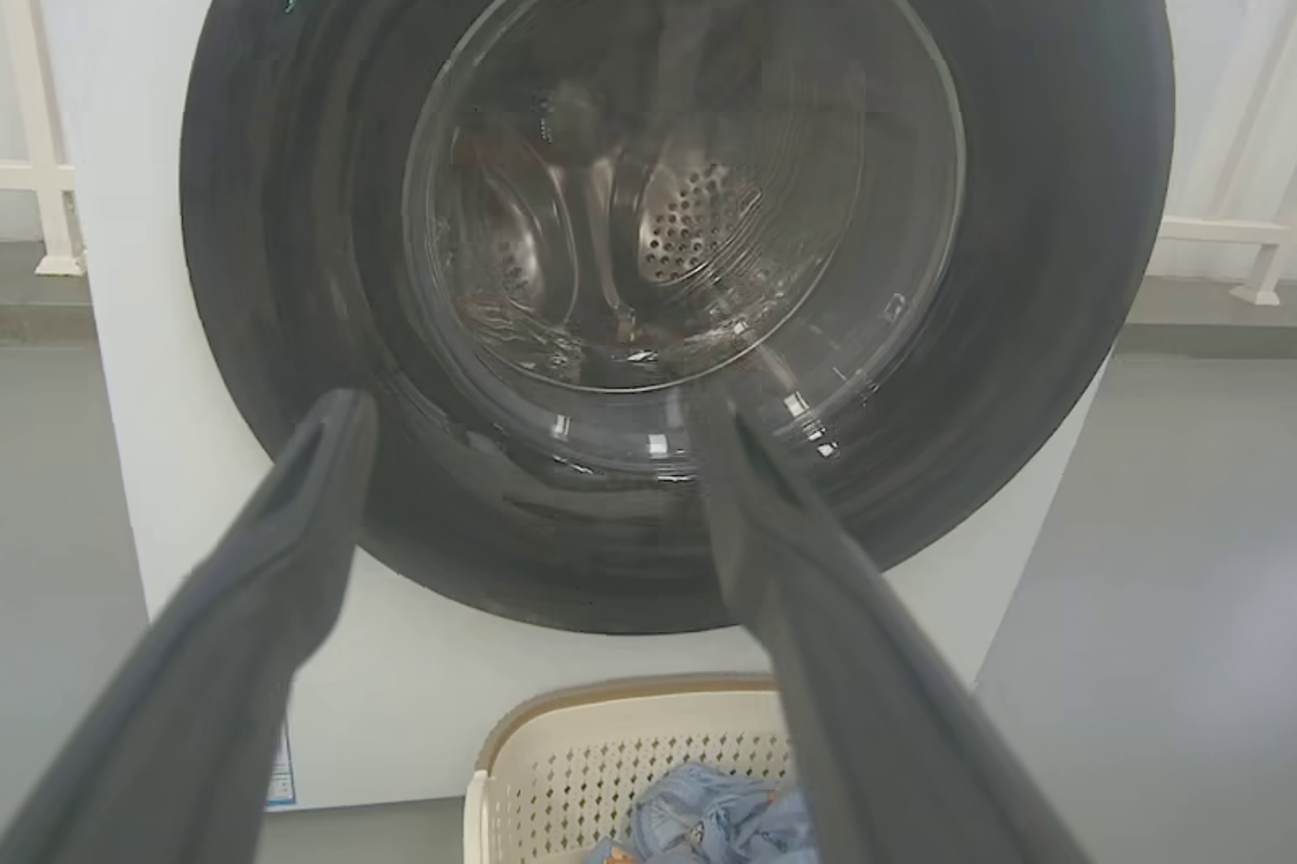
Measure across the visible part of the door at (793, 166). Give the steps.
Physical size: about 46.7 cm
Opposite edges: (180, 166), (1168, 166)
Apparent size = 1168 - 180 = 988 px
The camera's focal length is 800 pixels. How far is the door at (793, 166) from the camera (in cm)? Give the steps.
Distance = focal length * physical size / apparent size = 800 * 46.7 / 988 = 37.8 cm
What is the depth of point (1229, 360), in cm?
148.5
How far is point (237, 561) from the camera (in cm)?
7.8
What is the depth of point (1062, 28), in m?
0.367
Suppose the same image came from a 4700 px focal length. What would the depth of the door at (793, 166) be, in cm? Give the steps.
Distance = focal length * physical size / apparent size = 4700 * 46.7 / 988 = 222.2 cm
